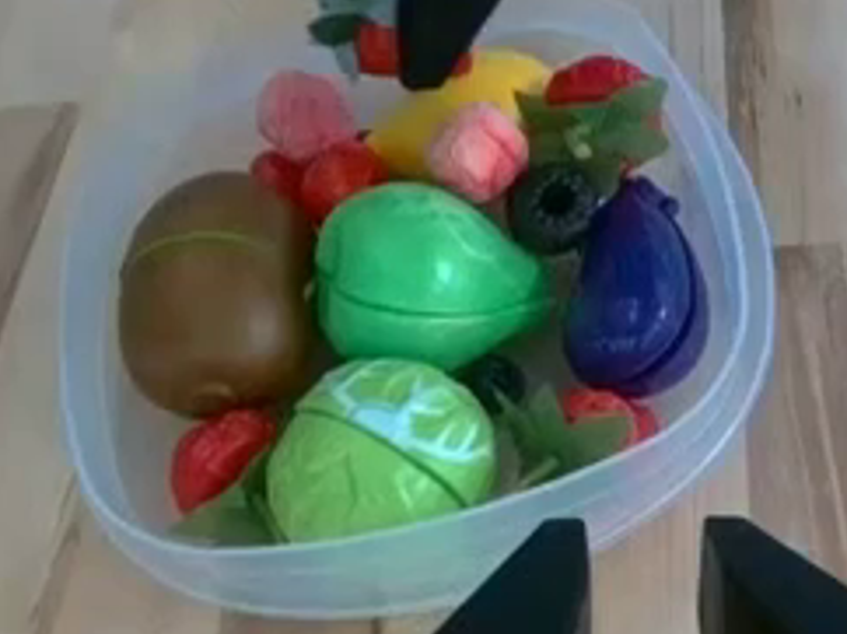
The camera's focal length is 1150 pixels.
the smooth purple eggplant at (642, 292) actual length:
5.5 cm
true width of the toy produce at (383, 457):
5.2 cm
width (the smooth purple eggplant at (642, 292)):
3.1 cm
